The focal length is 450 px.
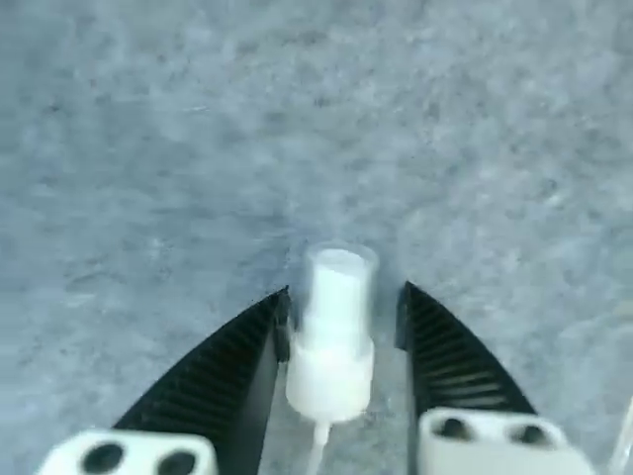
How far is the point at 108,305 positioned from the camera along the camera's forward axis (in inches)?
4.94

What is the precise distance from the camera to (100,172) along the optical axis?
0.363ft

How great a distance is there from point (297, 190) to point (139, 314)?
0.06m

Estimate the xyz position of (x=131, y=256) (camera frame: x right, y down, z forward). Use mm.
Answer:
(-49, 5, 119)

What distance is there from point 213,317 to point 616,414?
12.3 cm

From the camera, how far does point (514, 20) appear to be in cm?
9.5

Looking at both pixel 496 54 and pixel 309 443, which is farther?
pixel 309 443

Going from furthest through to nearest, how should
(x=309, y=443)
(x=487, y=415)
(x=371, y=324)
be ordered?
(x=309, y=443), (x=371, y=324), (x=487, y=415)

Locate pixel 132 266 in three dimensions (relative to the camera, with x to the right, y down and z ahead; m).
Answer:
(-0.049, 0.008, 0.120)

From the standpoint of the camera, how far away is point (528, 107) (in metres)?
0.10

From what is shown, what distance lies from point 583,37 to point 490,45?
2.0 cm

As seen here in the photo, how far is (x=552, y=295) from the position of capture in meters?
0.12

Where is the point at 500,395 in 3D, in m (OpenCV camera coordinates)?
(0.035, 0.030, 0.085)

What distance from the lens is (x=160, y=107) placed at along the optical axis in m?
0.10

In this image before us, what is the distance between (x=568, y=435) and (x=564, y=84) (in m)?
0.10

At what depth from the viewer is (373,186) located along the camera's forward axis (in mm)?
109

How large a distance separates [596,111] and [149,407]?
11.4 cm

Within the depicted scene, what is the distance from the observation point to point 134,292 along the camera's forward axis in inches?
4.86

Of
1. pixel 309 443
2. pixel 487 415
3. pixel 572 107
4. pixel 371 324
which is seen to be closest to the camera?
pixel 487 415

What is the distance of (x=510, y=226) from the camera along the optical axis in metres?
0.11

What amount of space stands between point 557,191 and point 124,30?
10.6 cm

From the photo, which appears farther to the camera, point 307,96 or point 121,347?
point 121,347
